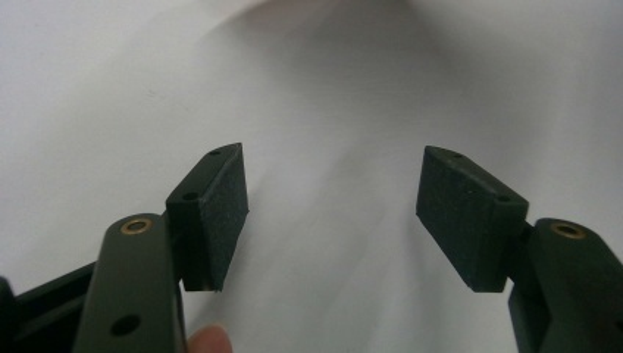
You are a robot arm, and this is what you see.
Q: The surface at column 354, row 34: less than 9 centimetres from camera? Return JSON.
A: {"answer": false}
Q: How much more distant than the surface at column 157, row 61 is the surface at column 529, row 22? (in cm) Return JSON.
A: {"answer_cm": 5.8}
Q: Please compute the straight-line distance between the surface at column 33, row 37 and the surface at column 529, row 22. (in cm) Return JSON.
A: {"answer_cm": 27.1}
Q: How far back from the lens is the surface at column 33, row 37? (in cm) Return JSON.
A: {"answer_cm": 13.9}
